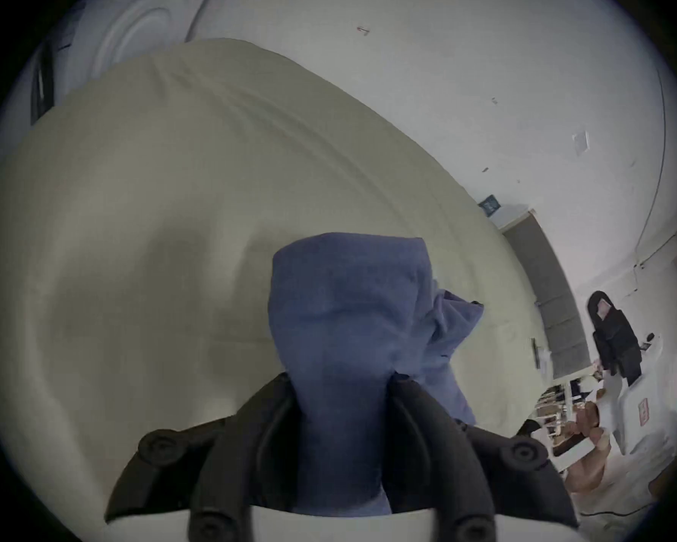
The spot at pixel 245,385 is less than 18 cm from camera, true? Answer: yes
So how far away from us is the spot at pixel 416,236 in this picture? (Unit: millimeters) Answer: 319 mm
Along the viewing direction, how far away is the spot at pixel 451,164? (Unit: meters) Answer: 0.987 m
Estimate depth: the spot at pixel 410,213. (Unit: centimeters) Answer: 35.1 cm
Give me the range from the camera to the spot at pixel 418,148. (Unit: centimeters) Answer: 83.0 cm
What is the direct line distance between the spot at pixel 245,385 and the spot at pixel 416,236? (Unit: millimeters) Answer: 301 mm
